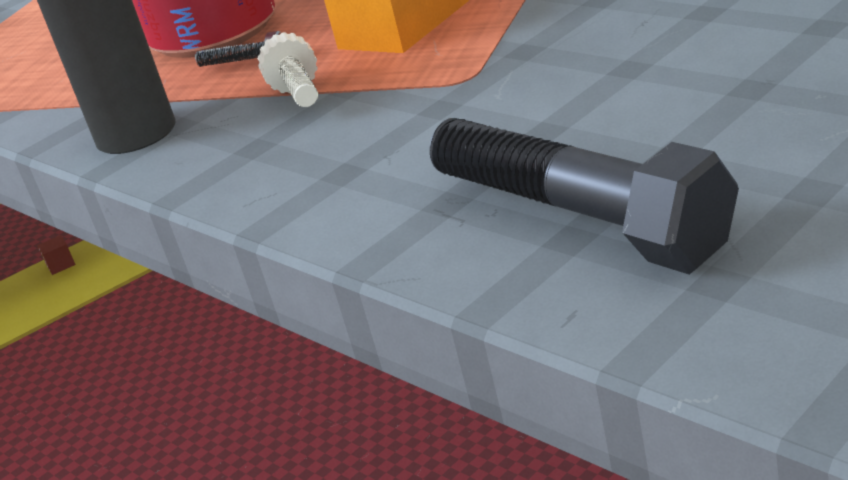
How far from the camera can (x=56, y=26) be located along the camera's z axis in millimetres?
387

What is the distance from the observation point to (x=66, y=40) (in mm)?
388

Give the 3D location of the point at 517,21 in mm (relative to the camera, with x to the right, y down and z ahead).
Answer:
(33, -77, 431)

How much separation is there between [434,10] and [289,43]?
0.194 feet

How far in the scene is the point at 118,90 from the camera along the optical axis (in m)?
0.40

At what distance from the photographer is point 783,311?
262 mm

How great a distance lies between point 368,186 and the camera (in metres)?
0.35

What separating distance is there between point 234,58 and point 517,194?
0.17 m

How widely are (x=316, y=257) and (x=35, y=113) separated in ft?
0.61

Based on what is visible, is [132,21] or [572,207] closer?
[572,207]

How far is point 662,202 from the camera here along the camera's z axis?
0.27 m

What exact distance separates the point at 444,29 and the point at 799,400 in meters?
0.24

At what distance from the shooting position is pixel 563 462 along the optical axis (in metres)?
1.51

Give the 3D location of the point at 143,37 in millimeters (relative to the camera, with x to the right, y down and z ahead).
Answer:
(-92, -66, 402)

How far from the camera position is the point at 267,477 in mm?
1606

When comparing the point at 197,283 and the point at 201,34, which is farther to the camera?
the point at 201,34

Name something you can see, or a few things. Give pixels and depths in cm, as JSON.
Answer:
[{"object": "bolt", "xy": [643, 199], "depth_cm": 27.5}]
